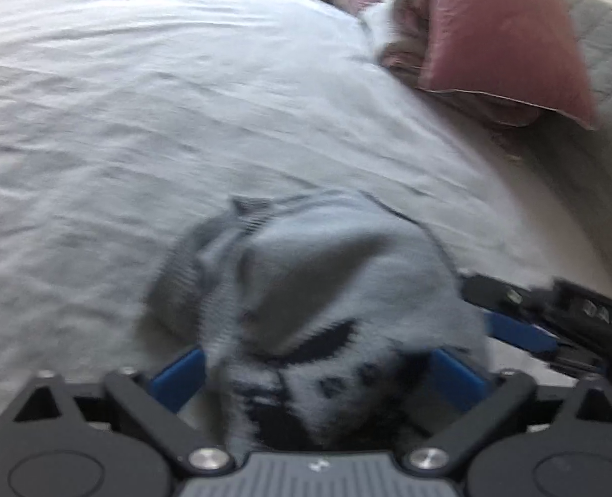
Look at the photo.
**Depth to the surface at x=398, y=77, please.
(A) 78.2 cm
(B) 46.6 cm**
A

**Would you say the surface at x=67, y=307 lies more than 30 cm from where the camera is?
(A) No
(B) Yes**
A

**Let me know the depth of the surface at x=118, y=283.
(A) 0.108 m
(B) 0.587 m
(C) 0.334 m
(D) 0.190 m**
D

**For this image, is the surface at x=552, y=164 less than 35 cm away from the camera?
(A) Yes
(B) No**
B

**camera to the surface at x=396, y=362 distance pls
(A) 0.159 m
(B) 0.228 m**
A

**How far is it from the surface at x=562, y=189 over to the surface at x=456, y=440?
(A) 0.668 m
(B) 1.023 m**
B

